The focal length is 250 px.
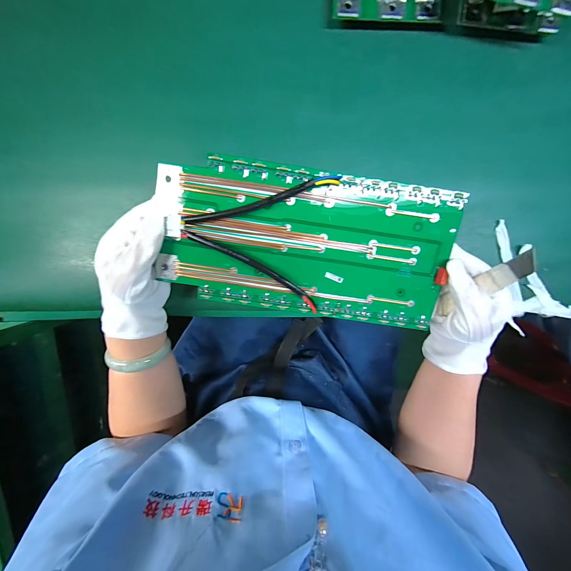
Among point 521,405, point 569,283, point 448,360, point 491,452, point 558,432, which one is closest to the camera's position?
point 448,360

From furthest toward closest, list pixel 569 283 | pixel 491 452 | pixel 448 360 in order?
pixel 491 452 > pixel 569 283 > pixel 448 360

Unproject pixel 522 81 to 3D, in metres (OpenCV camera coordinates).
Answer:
(0.272, -0.234, 0.284)

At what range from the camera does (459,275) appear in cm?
23.4

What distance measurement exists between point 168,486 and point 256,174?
29.3 centimetres

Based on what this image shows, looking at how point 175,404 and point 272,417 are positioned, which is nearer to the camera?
point 272,417

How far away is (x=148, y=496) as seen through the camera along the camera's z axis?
208 millimetres

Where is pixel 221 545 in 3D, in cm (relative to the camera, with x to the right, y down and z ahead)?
(-4.9, 19.8, 18.8)

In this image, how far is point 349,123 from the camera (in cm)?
29.3

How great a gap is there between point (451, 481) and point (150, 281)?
0.414m

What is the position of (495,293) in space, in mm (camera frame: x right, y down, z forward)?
(201, 8, 237)

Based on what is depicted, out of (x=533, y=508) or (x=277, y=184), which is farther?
(x=533, y=508)

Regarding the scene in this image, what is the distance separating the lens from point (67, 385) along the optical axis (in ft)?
1.507

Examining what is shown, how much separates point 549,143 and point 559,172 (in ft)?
0.121

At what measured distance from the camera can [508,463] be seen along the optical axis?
4.537 feet

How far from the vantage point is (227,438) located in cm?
27.3

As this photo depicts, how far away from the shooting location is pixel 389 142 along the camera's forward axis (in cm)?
29.1

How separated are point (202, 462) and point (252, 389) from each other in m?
0.124

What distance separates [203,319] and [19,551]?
273mm

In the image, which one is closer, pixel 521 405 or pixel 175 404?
pixel 175 404

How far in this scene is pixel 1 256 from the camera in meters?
0.316

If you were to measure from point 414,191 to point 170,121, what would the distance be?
1.069 ft

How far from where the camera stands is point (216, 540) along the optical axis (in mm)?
190
